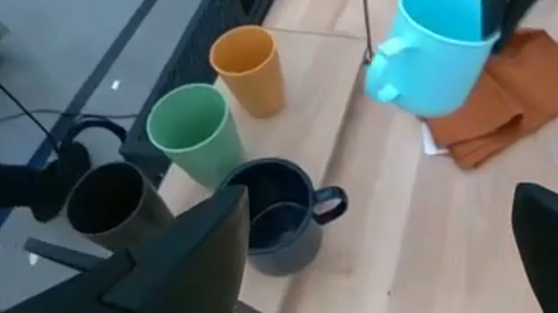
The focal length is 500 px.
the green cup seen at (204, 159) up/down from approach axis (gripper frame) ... Down 15.1 centimetres
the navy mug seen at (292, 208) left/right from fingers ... Left 6.2 centimetres
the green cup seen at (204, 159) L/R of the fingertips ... Left
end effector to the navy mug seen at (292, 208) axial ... 38.4 centimetres
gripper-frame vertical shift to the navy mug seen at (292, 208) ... Down 21.8 centimetres
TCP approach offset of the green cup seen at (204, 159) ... 36.5 centimetres
